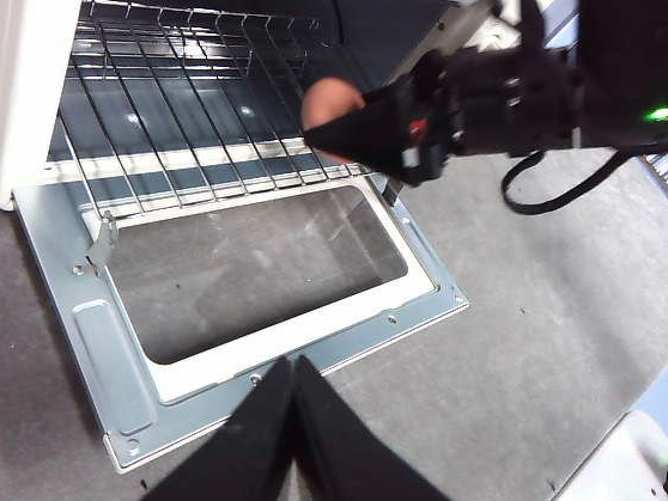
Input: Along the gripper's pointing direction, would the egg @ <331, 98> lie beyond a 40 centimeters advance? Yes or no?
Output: no
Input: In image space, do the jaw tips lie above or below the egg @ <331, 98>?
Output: below
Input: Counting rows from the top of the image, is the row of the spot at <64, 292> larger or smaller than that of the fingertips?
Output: smaller
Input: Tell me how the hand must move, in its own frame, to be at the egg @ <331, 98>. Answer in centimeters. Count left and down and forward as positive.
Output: -2.3, -3.3, 26.0
